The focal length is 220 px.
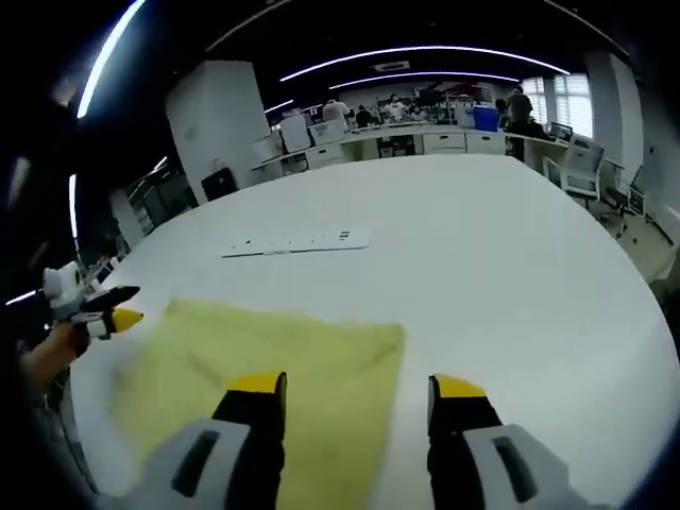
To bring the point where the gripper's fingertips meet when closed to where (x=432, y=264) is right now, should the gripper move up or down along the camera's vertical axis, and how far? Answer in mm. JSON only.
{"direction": "up", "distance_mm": 64}

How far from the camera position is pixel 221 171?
2101mm

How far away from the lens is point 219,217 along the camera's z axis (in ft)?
2.247

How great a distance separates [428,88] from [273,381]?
637.4cm

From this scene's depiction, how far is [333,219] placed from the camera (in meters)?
0.398

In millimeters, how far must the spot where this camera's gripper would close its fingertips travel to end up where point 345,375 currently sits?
42

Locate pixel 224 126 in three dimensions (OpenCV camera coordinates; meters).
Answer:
(-1.583, -1.805, 2.023)

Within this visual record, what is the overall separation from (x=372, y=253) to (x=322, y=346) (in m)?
0.143

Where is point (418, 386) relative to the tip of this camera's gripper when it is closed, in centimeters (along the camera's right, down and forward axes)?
(3.6, 2.7, 1.3)

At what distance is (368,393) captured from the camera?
5.66 inches

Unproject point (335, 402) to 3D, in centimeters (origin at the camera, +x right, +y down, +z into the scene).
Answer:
(-1.2, 9.4, 14.2)

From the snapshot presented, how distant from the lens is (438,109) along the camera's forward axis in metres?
3.937

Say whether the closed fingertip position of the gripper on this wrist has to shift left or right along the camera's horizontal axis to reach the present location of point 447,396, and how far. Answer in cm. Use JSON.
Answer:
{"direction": "right", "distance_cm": 2.9}

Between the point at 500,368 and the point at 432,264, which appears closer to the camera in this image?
the point at 500,368

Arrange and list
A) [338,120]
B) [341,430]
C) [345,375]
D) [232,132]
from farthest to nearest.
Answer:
[232,132] > [338,120] > [345,375] > [341,430]

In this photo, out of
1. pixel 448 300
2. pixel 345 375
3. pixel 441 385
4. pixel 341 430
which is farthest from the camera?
pixel 448 300

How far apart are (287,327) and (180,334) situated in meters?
0.174

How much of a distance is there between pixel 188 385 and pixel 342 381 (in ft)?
0.554

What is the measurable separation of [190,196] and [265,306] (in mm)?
3578

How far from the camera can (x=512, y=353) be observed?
5.32 inches

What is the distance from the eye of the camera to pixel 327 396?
0.482 ft

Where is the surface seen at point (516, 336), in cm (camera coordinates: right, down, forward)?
(13.8, 5.4, 14.5)

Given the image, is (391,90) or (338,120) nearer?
(338,120)

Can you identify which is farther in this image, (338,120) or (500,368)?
(338,120)

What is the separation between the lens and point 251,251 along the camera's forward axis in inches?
14.64

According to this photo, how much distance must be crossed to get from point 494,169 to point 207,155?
2.977 m

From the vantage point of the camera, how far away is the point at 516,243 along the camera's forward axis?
23.3 cm
